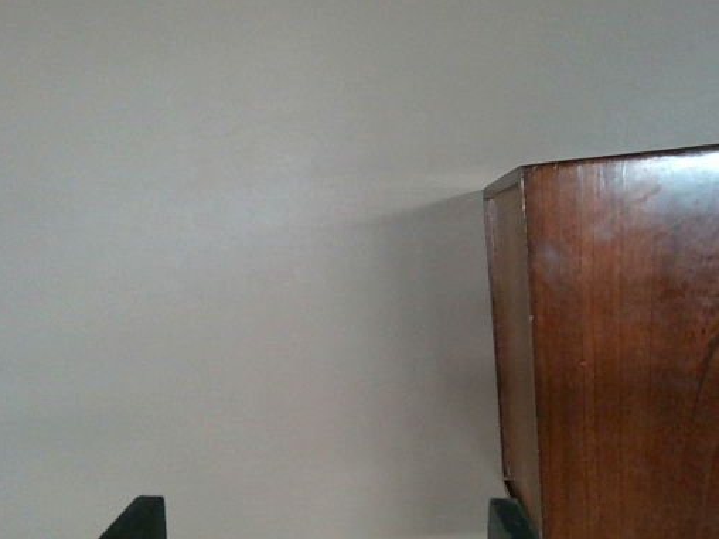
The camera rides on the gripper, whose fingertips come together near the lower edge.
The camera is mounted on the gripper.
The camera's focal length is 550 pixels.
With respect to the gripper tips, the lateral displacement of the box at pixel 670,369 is 24 centimetres right.
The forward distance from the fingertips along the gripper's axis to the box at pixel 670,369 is 25 centimetres.
